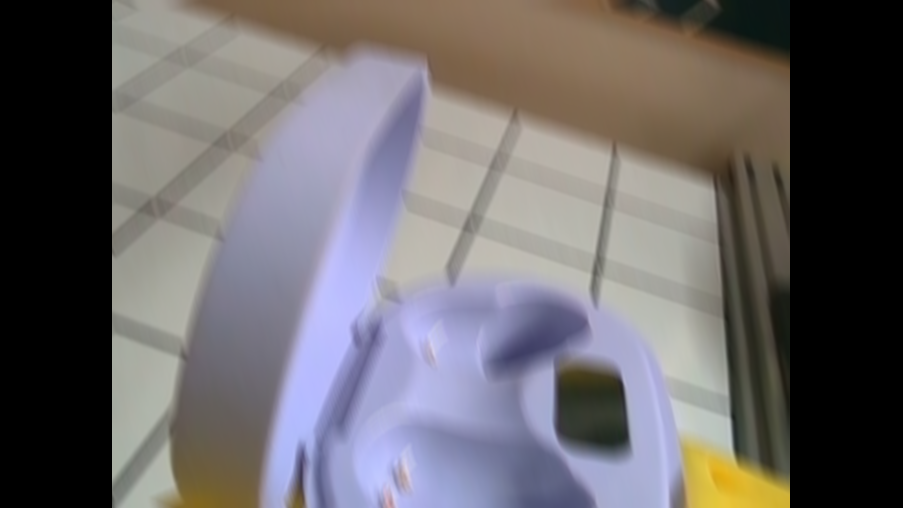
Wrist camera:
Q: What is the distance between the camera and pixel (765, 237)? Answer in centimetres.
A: About 62.8 cm.
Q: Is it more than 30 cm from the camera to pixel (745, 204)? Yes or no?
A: yes
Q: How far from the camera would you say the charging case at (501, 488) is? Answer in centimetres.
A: The camera is 7.8 cm from the charging case at (501, 488).
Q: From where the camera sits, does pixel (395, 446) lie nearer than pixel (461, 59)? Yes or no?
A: yes
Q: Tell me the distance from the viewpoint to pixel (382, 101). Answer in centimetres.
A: About 7.1 cm.
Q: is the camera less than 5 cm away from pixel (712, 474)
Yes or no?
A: no
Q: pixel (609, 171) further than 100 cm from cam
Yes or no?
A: no
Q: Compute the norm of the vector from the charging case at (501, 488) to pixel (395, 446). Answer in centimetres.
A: Close to 1.2 cm.
